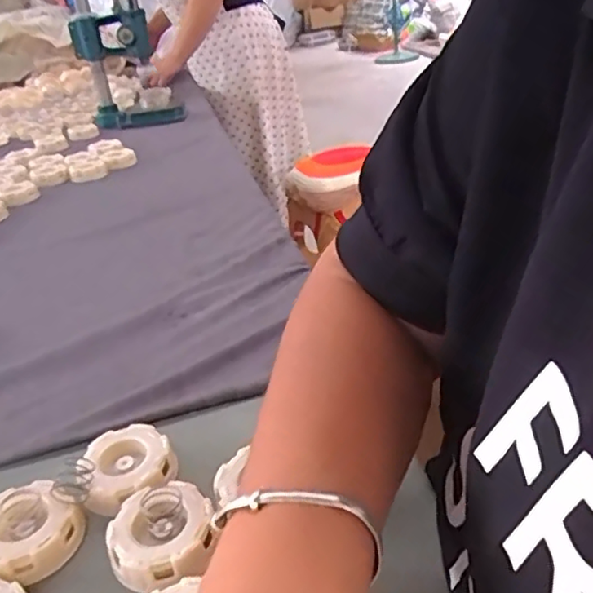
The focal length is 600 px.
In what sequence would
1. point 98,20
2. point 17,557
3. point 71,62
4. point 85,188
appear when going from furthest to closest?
point 71,62 > point 98,20 > point 85,188 > point 17,557

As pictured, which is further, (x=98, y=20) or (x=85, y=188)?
(x=98, y=20)

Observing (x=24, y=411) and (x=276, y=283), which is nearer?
(x=24, y=411)

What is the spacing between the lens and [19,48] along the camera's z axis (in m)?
1.742

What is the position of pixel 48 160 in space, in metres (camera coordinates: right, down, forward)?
(-0.422, -0.232, 1.024)

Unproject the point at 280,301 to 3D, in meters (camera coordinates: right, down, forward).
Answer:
(-0.016, 0.005, 0.578)

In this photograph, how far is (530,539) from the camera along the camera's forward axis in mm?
211

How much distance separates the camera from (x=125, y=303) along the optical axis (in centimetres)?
60.9

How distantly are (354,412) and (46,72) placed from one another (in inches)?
66.03

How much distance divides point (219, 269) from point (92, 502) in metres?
0.309

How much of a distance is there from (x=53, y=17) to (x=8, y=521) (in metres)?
1.665

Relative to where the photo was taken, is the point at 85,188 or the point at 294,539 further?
the point at 85,188

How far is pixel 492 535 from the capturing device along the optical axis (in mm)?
235

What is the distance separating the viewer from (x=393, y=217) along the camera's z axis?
31.2 cm

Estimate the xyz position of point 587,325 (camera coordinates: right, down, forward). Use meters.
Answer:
(0.100, 0.010, 0.207)

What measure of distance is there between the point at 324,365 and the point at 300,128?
1470 mm

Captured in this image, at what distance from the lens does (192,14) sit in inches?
54.65

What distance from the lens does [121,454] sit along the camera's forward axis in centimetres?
41.4

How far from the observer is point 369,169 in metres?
0.333

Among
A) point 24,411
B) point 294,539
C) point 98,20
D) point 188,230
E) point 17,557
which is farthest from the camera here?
point 98,20

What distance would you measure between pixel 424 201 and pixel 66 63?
166.1 cm

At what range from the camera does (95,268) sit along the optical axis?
2.283ft

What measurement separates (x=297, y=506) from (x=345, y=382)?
3.14 inches
